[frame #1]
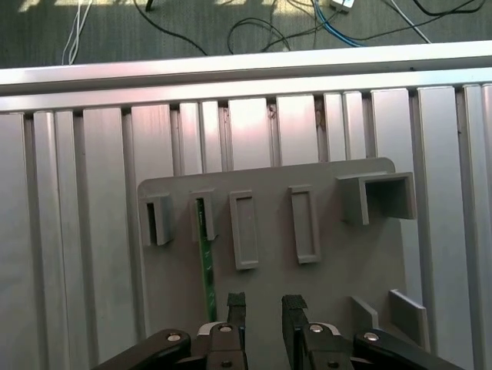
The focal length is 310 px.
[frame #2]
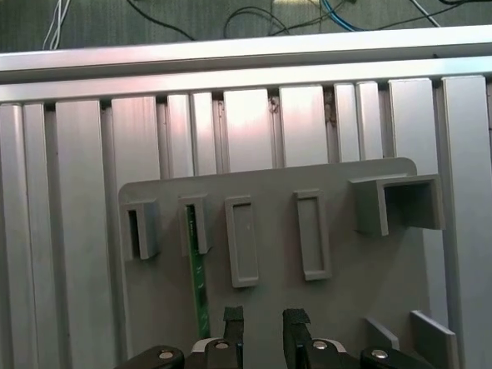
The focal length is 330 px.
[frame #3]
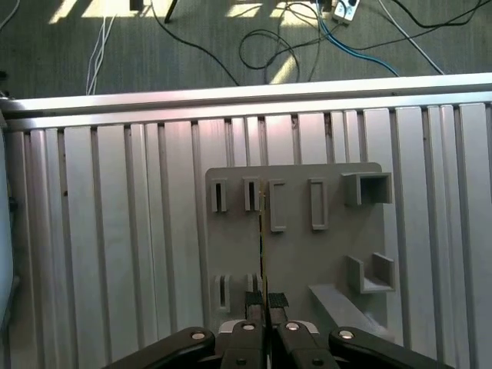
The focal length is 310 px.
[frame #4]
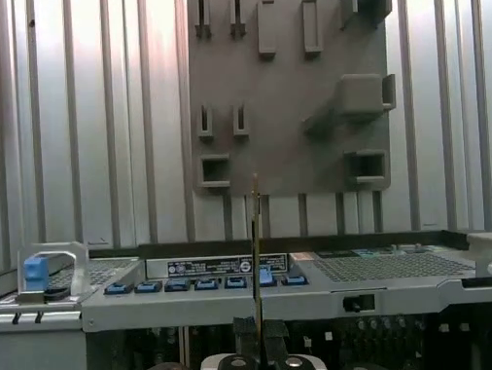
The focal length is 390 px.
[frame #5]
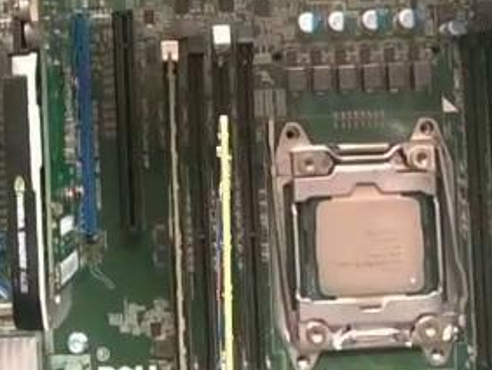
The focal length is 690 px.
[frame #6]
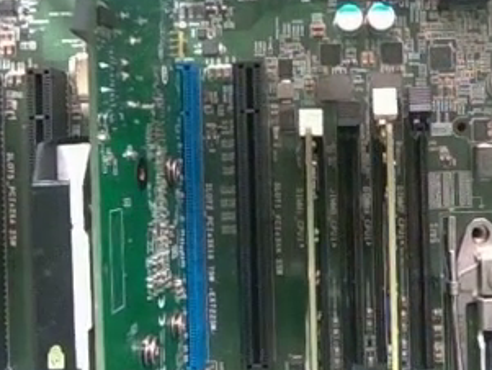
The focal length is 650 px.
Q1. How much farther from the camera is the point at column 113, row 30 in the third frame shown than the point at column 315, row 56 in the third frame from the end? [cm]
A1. 79.7 centimetres

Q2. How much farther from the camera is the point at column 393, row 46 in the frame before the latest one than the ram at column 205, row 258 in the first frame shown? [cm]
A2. 7.0 centimetres

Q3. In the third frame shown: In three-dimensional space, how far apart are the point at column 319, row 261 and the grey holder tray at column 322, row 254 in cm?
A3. 0.9 centimetres

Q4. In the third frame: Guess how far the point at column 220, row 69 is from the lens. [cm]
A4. 120.4 centimetres

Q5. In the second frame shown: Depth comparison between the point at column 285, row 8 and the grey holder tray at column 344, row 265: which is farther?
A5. the point at column 285, row 8

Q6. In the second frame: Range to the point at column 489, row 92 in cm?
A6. 24.7 centimetres

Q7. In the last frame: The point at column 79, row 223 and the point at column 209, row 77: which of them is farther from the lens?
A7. the point at column 209, row 77

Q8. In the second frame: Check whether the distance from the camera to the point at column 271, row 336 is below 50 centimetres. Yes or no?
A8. yes

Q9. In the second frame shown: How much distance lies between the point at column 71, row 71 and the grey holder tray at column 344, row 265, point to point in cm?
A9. 23.5 centimetres

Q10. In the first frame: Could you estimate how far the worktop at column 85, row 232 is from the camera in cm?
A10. 24.7 centimetres

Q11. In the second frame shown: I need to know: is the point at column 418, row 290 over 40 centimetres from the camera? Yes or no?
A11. no

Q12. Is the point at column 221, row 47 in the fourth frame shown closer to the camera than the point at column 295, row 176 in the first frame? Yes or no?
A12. no

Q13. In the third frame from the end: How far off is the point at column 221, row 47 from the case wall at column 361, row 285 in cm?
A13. 27.7 centimetres

